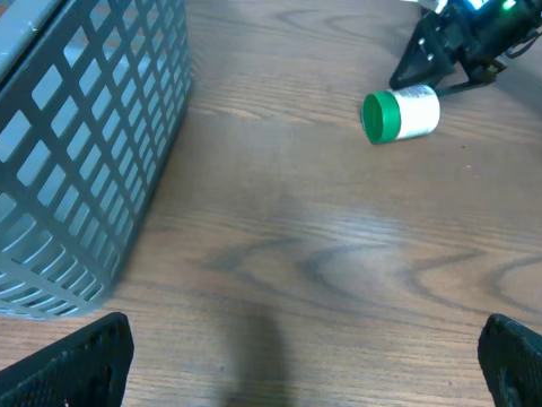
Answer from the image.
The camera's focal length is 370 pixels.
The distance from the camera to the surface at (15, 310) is 0.285 metres.
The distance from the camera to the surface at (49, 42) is 0.197 metres.
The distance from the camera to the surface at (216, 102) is 0.528 metres.
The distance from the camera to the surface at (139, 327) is 0.372 metres.
